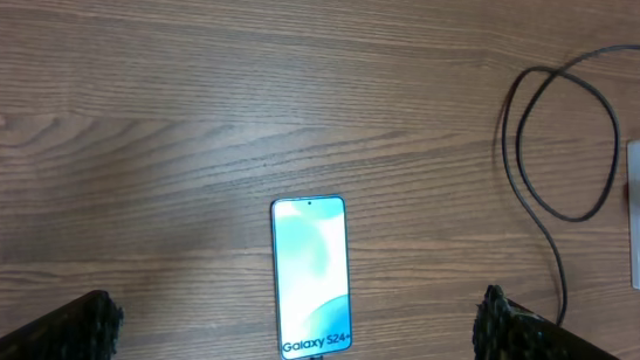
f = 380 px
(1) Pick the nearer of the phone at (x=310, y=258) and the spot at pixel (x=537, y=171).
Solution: The phone at (x=310, y=258).
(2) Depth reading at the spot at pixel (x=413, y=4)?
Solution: 16.9 inches.
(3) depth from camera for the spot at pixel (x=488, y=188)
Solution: 18.2 inches.
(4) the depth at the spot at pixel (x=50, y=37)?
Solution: 12.1 inches.
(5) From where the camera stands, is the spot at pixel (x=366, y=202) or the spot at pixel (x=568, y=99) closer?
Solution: The spot at pixel (x=366, y=202).
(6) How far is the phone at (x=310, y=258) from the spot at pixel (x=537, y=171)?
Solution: 12.5 inches.
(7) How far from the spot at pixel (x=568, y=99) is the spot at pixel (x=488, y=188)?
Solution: 6.9 inches.
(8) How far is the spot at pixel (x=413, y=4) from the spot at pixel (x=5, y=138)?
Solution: 16.5 inches.
